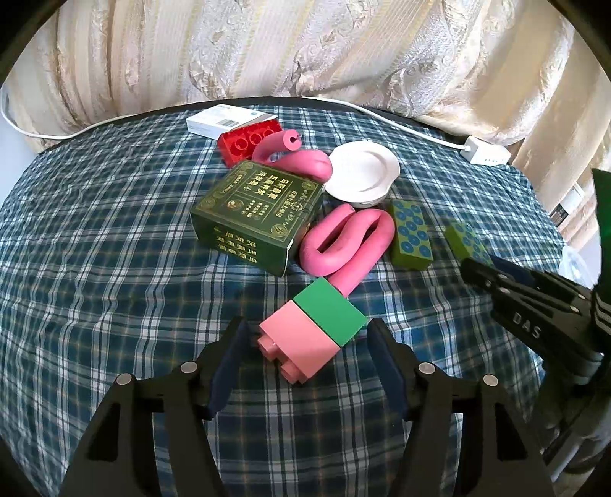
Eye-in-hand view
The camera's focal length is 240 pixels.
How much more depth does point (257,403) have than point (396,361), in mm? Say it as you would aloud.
Twenty-three millimetres
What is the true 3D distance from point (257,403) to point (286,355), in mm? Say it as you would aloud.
Thirty-six millimetres
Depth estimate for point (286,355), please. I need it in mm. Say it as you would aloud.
Ninety-six millimetres
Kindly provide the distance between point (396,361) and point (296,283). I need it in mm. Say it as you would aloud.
Eighty millimetres
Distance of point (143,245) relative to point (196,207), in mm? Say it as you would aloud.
Sixty-one millimetres
